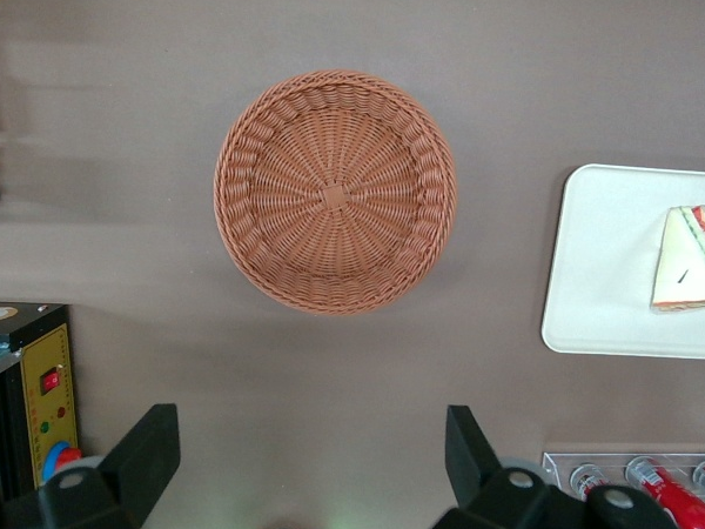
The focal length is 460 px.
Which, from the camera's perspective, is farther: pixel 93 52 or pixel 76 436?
pixel 76 436

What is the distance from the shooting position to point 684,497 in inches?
24.43

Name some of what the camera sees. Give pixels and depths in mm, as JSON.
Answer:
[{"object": "tray", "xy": [605, 272], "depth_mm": 638}]

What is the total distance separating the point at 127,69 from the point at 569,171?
1.916 ft

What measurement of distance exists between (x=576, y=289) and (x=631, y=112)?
0.804 feet

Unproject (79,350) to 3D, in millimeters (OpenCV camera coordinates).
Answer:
(-384, 122, 635)

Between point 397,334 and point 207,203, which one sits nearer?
point 207,203

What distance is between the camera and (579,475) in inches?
26.65

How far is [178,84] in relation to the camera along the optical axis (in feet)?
1.863

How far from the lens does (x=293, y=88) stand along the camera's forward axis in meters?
0.520

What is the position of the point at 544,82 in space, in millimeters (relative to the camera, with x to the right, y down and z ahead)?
(247, -234, 585)

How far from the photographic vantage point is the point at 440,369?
0.663 meters

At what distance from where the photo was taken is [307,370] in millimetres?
655

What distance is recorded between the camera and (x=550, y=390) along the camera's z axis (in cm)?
67.7

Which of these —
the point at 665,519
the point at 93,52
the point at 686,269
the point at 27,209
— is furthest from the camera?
the point at 686,269

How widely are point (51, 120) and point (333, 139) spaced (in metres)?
0.358

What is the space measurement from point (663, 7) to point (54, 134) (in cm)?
78.4

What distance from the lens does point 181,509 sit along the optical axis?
2.278 ft
